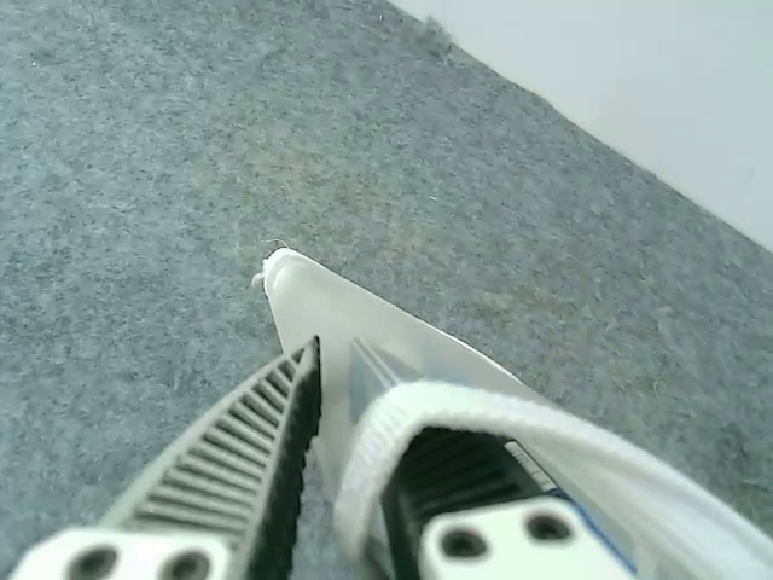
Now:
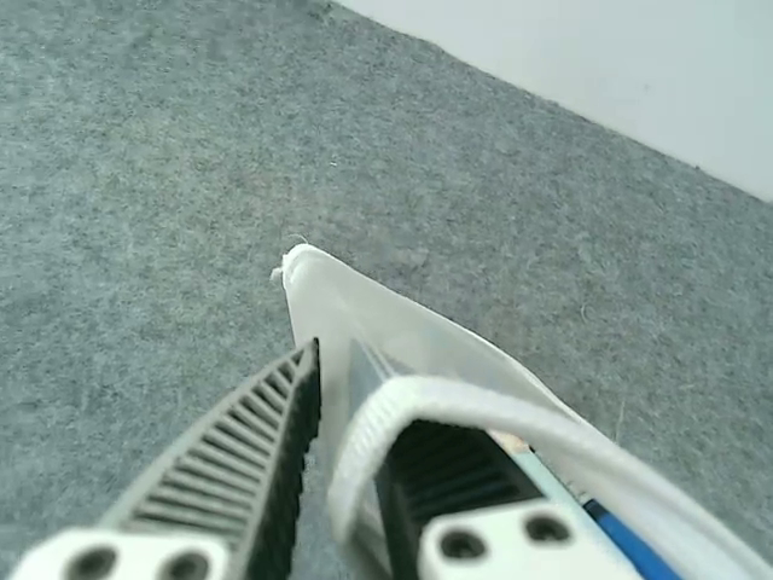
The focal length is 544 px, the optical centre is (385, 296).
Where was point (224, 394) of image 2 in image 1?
hidden
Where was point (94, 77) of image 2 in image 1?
[228, 82]
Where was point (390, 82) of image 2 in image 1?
[497, 129]
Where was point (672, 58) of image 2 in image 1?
out of view
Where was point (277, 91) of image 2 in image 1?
[390, 120]
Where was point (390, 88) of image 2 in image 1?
[496, 135]
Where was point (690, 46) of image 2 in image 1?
out of view
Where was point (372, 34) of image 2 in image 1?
[486, 80]
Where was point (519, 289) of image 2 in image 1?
[595, 351]
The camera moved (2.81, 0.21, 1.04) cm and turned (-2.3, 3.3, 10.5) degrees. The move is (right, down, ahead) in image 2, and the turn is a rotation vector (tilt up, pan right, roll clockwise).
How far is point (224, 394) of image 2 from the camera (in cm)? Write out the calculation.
Match in image 1: hidden, so can't triangulate
Depth: about 25.1 cm
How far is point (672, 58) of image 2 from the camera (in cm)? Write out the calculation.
Match in image 1: out of view, so can't triangulate
Depth: about 36.8 cm
